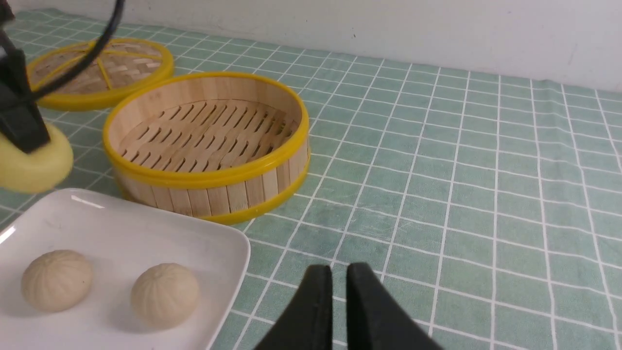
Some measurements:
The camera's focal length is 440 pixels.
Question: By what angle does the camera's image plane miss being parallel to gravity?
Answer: 38°

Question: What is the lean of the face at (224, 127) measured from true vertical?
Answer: 89°

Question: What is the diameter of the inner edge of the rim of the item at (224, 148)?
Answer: 221 millimeters

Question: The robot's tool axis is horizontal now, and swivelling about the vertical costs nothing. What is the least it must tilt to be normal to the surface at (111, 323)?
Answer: 88°

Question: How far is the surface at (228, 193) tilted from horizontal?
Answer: 85°

